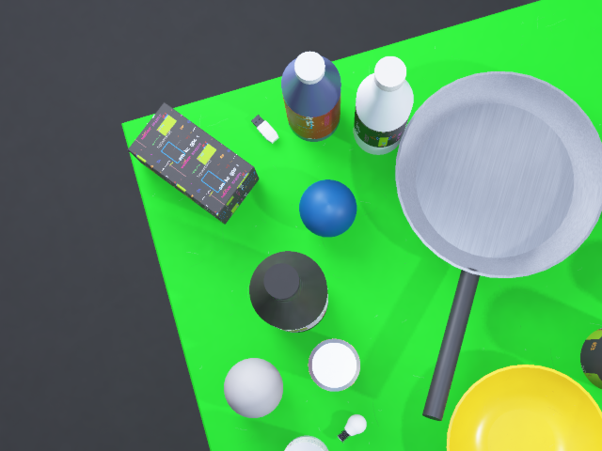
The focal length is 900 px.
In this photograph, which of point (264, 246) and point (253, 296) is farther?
point (264, 246)

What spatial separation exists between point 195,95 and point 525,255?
1099 mm

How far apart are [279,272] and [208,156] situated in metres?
0.288

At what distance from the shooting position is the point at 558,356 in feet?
3.384

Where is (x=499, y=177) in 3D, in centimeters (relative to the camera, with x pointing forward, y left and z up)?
(105.8, -23.4, 5.7)

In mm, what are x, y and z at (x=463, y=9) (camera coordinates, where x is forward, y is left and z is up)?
(1973, -358, 476)

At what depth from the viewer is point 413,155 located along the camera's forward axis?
1.053m

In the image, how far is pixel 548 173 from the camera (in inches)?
41.61

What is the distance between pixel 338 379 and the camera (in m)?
0.905

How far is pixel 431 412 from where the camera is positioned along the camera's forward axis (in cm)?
95.5

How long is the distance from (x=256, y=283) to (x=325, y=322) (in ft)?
0.711

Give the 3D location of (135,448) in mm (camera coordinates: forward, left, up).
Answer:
(1868, 344, -466)

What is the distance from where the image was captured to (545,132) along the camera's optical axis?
1064 mm

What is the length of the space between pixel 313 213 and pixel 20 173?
3.765 feet

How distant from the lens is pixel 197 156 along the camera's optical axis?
100.3 cm

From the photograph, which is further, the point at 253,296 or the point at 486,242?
the point at 486,242

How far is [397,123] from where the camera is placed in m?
0.934

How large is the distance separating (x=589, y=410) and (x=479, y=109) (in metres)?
0.368

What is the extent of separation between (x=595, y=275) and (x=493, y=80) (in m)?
0.257

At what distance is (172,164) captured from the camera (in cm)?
100.2
